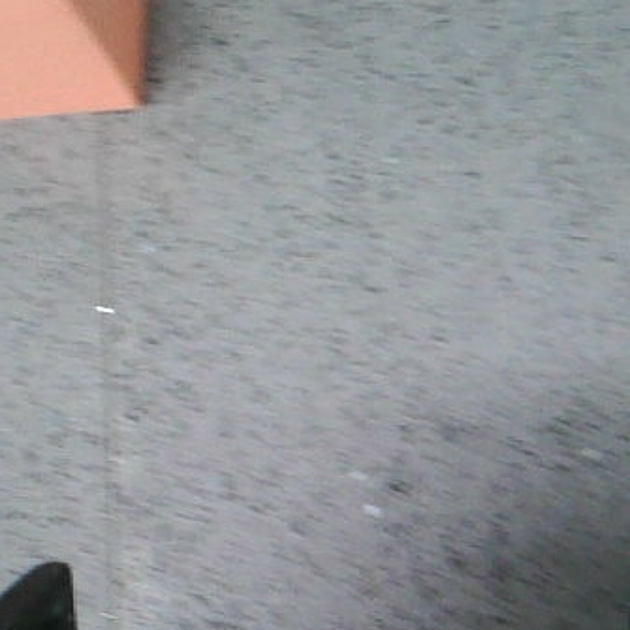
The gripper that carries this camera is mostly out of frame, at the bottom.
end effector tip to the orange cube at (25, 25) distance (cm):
22.7
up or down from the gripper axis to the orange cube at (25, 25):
up
